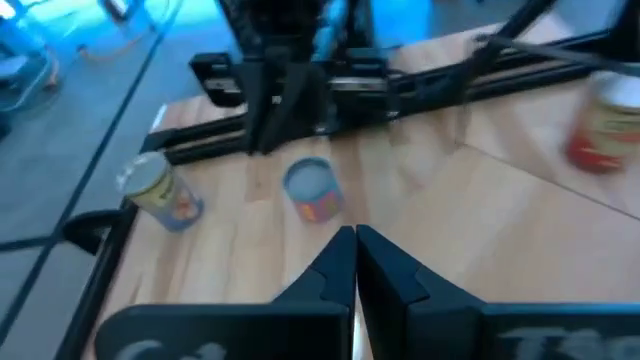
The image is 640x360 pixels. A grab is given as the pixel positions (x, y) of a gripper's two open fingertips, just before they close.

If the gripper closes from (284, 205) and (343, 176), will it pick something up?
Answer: Yes

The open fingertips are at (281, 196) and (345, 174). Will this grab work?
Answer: Yes

